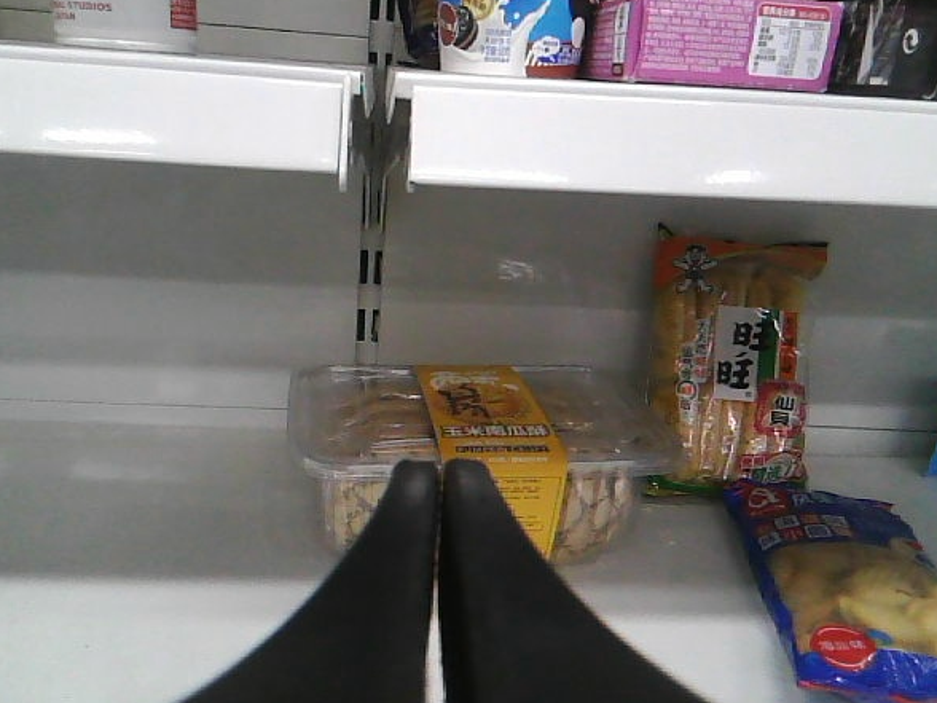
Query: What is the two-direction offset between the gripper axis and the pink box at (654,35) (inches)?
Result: right by 3.3 inches, up by 2.6 inches
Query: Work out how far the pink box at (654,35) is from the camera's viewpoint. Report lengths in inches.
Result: approximately 12.3 inches
